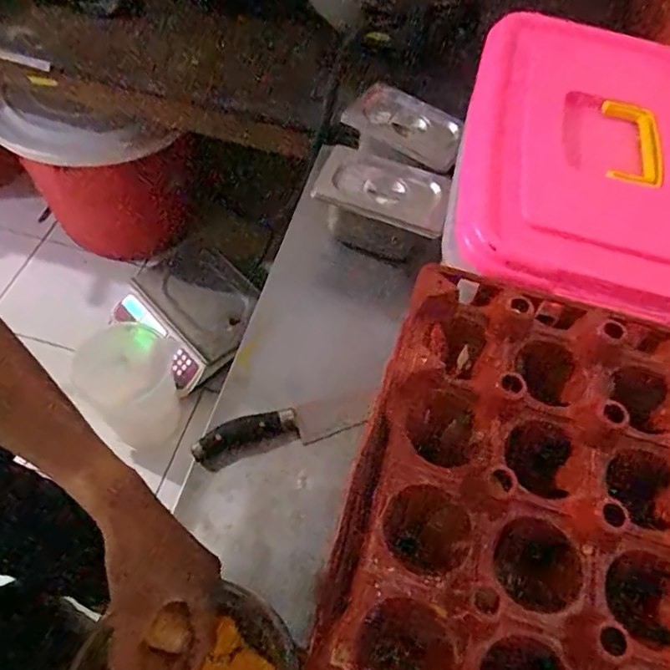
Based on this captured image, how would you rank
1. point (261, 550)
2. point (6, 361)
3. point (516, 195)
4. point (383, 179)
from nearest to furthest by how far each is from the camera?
point (6, 361) → point (261, 550) → point (383, 179) → point (516, 195)

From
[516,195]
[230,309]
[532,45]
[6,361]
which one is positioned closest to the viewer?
[6,361]

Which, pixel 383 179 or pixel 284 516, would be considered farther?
pixel 383 179

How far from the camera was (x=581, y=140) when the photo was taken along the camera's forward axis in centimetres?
69.9

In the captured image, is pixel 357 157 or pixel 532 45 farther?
pixel 357 157

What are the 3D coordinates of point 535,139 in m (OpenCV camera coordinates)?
(0.270, -0.263, 0.753)

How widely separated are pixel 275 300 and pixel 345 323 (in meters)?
0.144

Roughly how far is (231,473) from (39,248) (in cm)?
114.7

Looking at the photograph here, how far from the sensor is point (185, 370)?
128.0 centimetres

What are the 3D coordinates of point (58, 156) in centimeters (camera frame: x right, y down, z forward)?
(-56.6, -36.5, 114.1)

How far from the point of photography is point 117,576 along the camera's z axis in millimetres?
394

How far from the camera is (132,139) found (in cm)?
108.7

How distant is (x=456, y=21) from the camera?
2.304 ft

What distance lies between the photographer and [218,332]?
128.3 cm

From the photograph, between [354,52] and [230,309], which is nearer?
[354,52]

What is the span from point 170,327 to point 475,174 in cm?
78.5

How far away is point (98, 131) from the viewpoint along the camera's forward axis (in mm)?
1100

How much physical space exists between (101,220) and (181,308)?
0.361m

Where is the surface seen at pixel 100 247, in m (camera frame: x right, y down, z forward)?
(-0.616, -0.230, 1.469)

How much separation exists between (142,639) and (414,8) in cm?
77.2

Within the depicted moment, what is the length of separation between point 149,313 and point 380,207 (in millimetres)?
789

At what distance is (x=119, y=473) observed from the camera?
0.410 metres

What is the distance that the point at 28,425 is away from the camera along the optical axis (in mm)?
393
